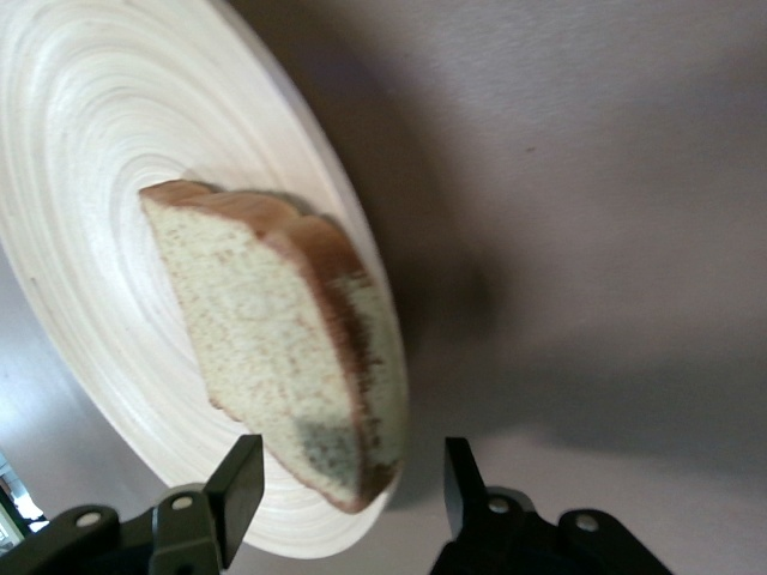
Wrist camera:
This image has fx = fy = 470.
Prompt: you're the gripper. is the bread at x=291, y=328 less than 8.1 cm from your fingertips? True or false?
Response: true

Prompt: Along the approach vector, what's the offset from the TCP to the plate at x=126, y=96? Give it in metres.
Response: 0.042 m from the fingertips.

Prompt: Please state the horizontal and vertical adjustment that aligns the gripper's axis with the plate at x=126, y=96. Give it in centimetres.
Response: Shift 9.6 cm left and 13.6 cm up.

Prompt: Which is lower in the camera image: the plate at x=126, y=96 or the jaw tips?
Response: In the camera image, the jaw tips appear lower than the plate at x=126, y=96.

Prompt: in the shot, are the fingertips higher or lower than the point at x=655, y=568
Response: In the shot, the fingertips appear higher than the point at x=655, y=568.

